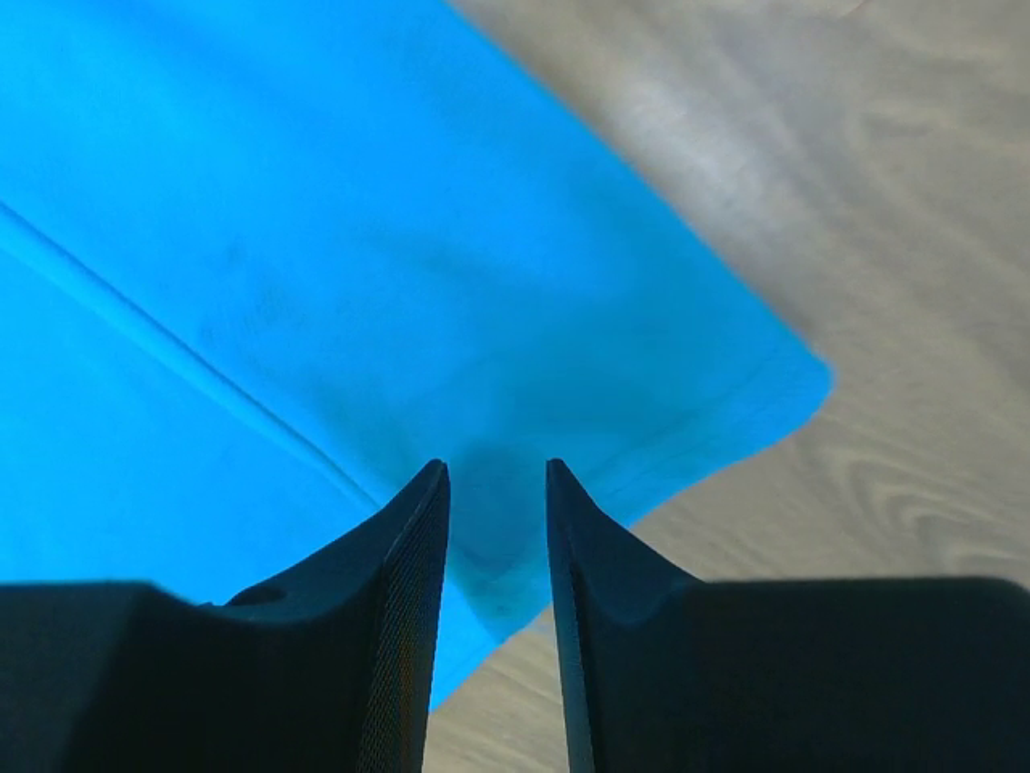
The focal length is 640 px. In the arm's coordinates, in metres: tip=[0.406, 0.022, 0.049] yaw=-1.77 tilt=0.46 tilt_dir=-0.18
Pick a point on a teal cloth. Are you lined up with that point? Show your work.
Teal cloth: at (316, 250)
Spot straight below the gripper: (499, 426)
Error right in the image ≈ -0.043 m
Error up in the image ≈ 0.047 m
Image right, in the arm's axes = (cos(yaw), sin(yaw)) = (cos(-1.77), sin(-1.77)) = (-0.198, -0.980)
Image up, in the arm's axes = (-sin(yaw), cos(yaw)) = (0.980, -0.198)
Move = error right × image right + error up × image up = -0.043 × (-0.198, -0.980) + 0.047 × (0.980, -0.198) = (0.055, 0.033) m
Goal = tip + move = (0.406, 0.022) + (0.055, 0.033) = (0.461, 0.055) m
Distance to move = √(0.055² + 0.033²) = 0.064 m
Lined up (within 0.02 m)? 0.064 ≥ 0.02, so no
